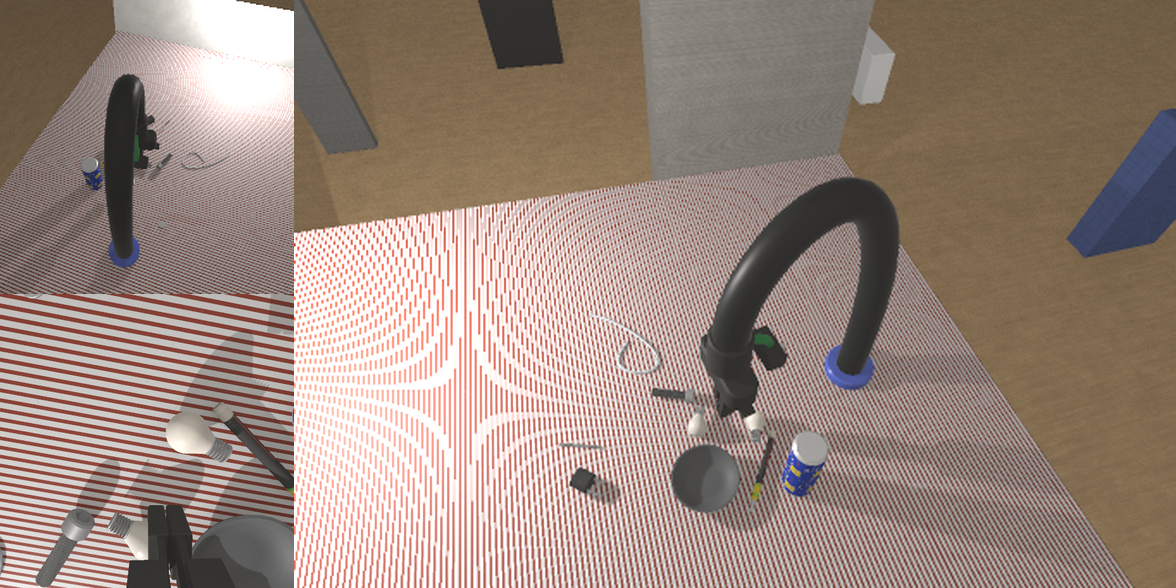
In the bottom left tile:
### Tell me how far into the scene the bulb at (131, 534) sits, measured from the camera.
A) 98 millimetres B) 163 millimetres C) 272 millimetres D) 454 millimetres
B

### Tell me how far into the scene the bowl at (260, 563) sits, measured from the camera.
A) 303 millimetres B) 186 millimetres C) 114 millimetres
B

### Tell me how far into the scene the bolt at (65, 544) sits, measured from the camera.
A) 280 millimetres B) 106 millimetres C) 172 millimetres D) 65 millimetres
C

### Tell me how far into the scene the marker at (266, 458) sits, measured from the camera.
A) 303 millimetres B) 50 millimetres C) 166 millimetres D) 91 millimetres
C

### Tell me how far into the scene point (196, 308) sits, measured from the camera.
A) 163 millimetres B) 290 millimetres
A

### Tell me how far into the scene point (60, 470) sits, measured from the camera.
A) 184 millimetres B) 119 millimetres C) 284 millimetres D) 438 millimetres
A

